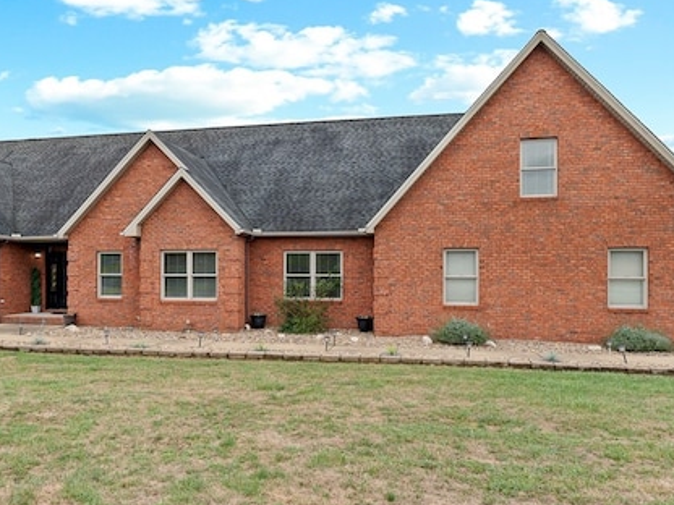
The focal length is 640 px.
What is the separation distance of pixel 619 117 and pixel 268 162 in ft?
39.1

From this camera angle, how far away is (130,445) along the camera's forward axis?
27.7 ft

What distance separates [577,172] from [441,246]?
4.28m

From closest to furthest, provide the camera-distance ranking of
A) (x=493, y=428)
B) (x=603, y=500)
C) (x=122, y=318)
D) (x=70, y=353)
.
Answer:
(x=603, y=500) → (x=493, y=428) → (x=70, y=353) → (x=122, y=318)

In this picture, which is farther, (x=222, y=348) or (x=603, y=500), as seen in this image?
(x=222, y=348)

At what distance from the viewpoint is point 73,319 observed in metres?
21.7

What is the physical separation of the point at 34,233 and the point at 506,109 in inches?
664

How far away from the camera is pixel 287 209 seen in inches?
855

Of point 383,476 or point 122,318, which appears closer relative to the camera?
point 383,476

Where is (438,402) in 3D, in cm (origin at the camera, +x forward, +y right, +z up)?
(1135, 170, -255)

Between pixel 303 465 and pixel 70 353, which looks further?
pixel 70 353

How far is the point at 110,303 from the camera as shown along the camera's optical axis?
21.7 metres

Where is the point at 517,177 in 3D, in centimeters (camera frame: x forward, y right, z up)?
(1894, 516, 220)

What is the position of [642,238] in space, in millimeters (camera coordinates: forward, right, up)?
(18446, 8292, 413)

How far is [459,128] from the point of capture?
18989 mm

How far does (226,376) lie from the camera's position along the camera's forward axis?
1343cm

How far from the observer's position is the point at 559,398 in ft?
38.5

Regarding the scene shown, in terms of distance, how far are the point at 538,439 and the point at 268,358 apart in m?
7.77

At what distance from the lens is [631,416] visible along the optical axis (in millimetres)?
10656

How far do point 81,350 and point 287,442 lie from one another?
383 inches

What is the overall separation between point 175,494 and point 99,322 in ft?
53.5

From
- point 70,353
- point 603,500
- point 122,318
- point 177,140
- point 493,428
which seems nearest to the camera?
point 603,500

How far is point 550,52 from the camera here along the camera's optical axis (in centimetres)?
1844
